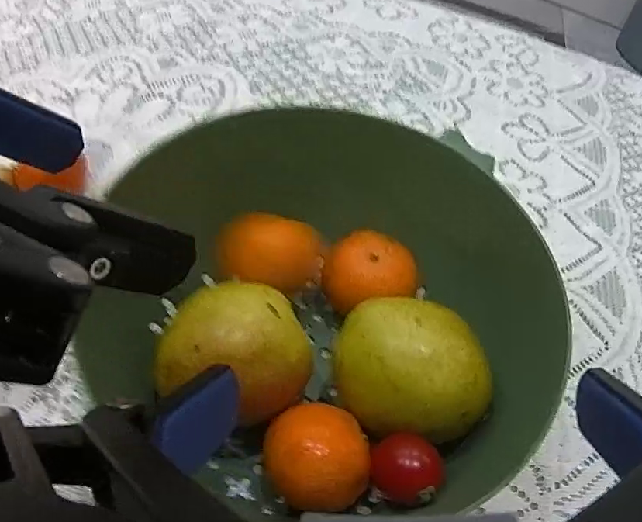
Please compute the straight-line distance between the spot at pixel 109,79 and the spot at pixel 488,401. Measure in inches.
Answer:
13.4 inches
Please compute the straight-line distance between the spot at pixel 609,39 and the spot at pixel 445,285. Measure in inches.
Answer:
60.8 inches
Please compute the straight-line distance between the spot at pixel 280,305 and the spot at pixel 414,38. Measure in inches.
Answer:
13.3 inches
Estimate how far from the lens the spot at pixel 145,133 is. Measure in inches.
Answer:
14.6 inches
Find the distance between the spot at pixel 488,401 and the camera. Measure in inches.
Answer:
9.2 inches
